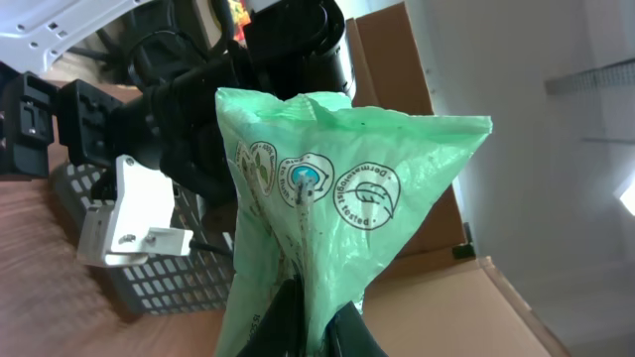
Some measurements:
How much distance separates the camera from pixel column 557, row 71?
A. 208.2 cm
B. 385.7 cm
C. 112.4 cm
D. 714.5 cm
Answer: A. 208.2 cm
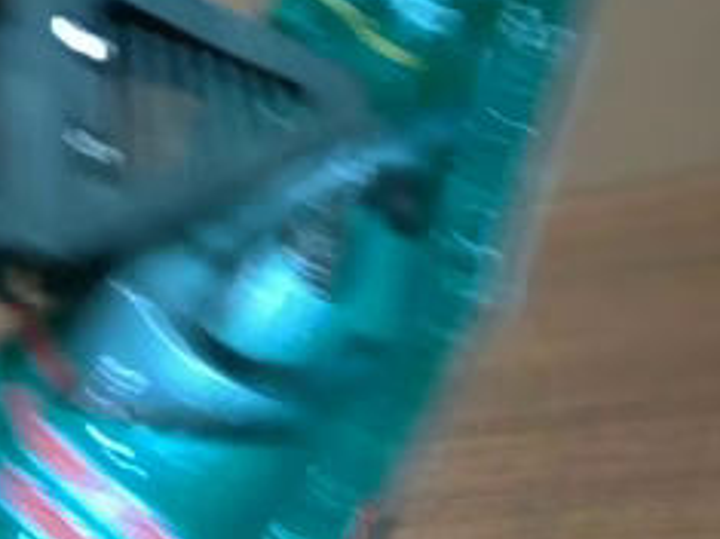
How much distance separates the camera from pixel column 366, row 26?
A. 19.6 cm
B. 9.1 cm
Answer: A. 19.6 cm
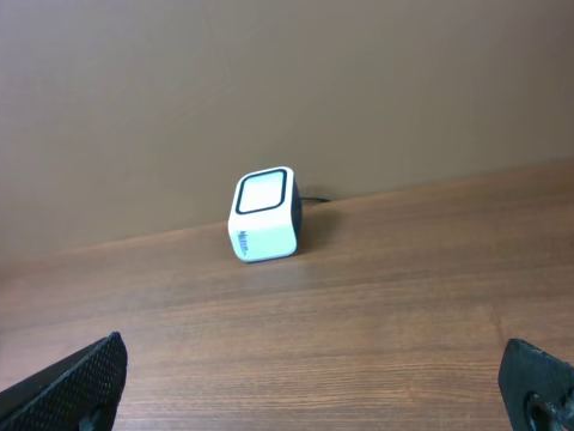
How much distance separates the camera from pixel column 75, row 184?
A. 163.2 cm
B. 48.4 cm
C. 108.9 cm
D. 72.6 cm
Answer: D. 72.6 cm
